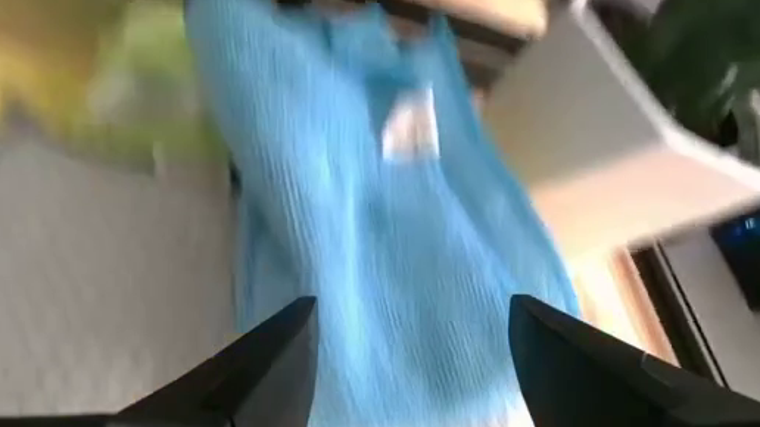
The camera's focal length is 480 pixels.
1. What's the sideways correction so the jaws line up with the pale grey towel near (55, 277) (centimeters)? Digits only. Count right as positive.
-9.3
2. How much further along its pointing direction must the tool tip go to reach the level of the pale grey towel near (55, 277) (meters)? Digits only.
0.015
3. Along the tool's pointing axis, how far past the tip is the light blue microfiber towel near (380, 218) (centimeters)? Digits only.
5.0
